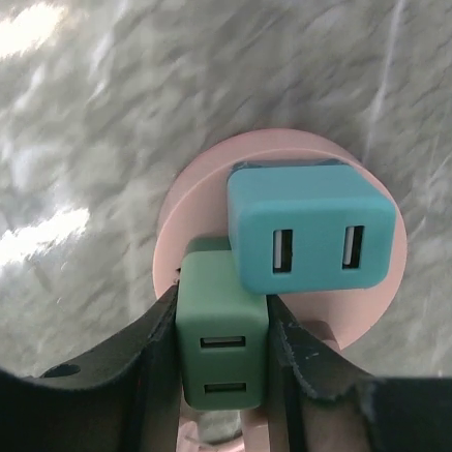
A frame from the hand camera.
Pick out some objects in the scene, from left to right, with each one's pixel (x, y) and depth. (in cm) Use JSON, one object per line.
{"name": "pink round container", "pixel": [194, 206], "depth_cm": 13.8}
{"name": "teal plug adapter", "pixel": [299, 227], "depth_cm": 9.8}

